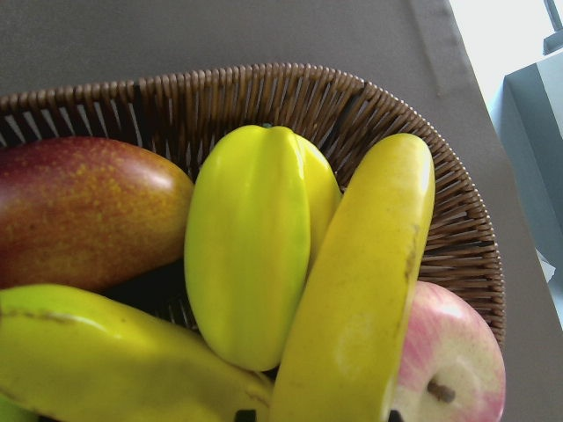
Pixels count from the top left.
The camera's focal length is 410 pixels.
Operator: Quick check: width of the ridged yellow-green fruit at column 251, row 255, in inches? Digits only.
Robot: 1.8
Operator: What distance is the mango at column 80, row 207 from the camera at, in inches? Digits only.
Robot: 5.3
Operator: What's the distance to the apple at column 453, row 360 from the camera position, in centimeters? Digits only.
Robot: 14.6
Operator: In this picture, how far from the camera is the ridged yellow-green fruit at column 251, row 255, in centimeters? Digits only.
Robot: 12.9
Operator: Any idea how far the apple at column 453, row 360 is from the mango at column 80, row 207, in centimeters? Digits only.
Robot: 14.1
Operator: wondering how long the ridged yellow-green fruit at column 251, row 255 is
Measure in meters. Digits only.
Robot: 0.081
